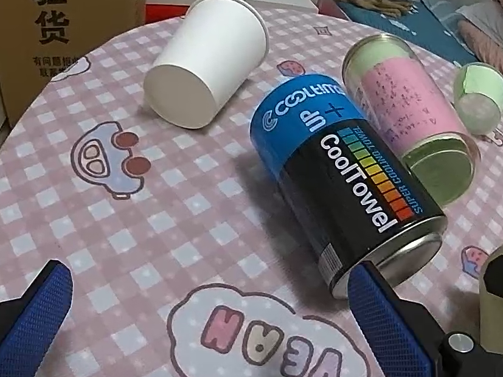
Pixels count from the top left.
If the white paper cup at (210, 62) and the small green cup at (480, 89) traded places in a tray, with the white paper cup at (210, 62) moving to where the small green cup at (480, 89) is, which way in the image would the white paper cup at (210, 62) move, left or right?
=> right
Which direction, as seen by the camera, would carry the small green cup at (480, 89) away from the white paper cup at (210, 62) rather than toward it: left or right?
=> right
